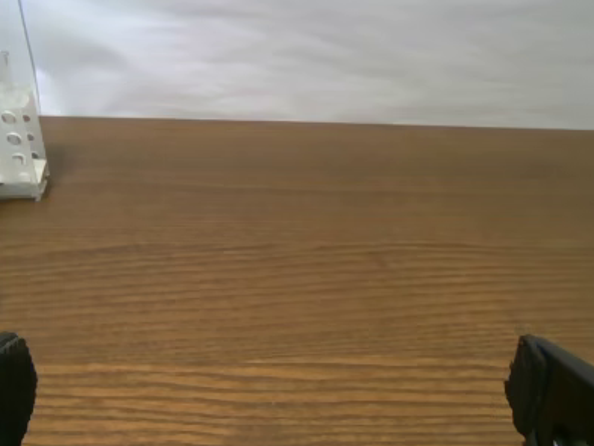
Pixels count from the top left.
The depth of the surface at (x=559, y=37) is 24in.
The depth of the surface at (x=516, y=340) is 14in.
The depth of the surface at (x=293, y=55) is 23in.
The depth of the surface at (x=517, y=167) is 23in.
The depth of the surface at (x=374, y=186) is 20in.
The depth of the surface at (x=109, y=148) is 21in.
